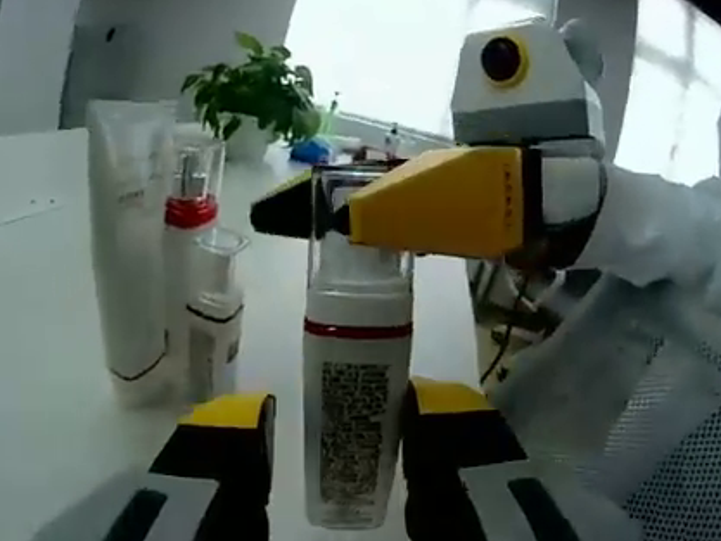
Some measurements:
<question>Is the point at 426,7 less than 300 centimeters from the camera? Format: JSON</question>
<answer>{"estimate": true}</answer>
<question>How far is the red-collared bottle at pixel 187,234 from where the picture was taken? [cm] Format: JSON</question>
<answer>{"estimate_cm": 19}</answer>
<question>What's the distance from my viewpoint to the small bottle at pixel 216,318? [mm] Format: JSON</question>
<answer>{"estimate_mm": 185}</answer>
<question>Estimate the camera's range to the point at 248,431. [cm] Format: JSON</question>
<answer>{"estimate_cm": 8}</answer>
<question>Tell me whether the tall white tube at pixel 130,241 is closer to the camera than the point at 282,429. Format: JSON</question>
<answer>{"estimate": true}</answer>
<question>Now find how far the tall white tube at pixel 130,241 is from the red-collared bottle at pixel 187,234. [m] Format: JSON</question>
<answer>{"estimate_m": 0.04}</answer>
